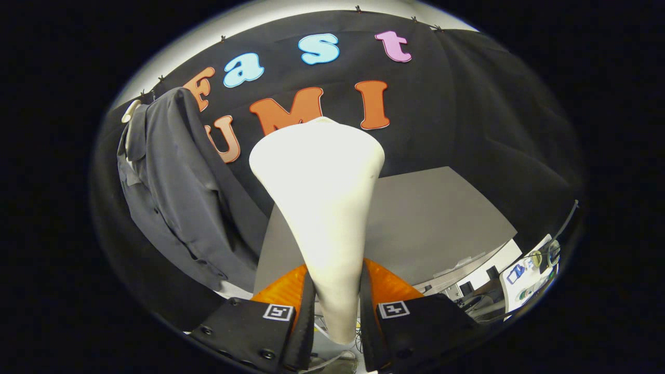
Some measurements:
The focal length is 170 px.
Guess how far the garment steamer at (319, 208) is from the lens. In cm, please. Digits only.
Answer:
10.6
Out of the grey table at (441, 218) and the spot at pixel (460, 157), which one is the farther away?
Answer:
spot at pixel (460, 157)
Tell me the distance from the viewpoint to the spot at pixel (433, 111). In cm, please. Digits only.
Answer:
81.6
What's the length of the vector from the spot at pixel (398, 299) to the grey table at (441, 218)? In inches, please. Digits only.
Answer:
11.7
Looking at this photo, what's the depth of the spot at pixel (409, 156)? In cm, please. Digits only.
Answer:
101.2
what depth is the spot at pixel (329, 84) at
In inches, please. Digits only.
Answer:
27.7
